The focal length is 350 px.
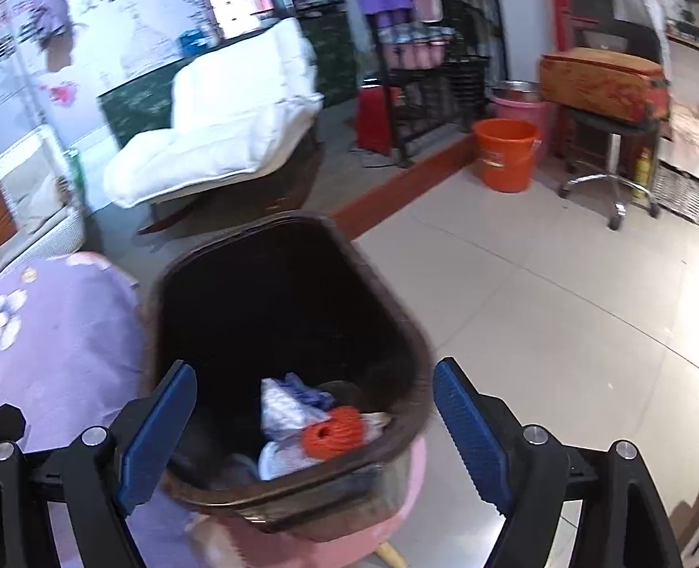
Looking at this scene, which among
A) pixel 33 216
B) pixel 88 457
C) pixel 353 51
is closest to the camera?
pixel 88 457

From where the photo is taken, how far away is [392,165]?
146.3 centimetres

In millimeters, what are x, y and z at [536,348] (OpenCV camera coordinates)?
(504, 174, 845)

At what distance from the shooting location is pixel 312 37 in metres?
2.137

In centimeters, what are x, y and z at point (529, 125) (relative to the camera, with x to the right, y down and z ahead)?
(81.0, -68.2, 130.7)

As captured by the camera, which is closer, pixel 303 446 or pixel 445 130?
pixel 303 446

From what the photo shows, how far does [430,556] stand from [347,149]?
5.580 ft

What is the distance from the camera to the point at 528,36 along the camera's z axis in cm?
140.9

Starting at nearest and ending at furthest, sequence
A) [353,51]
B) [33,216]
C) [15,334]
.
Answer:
[15,334]
[33,216]
[353,51]

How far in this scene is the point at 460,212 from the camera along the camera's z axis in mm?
1353

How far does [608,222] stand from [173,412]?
60.31 inches

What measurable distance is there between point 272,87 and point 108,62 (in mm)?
1442

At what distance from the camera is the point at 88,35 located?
4.808ft

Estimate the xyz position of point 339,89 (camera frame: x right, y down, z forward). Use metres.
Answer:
(-0.050, -1.503, 2.462)

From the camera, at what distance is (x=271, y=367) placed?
19.74 inches

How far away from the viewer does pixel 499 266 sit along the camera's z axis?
1.094 meters

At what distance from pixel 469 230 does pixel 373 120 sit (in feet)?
2.230

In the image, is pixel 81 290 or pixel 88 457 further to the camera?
pixel 81 290

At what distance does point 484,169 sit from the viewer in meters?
1.429

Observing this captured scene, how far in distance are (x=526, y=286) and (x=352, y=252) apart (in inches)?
34.74

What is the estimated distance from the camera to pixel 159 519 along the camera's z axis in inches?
6.11

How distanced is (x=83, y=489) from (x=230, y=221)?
138.8 cm

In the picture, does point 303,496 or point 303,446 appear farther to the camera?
point 303,446
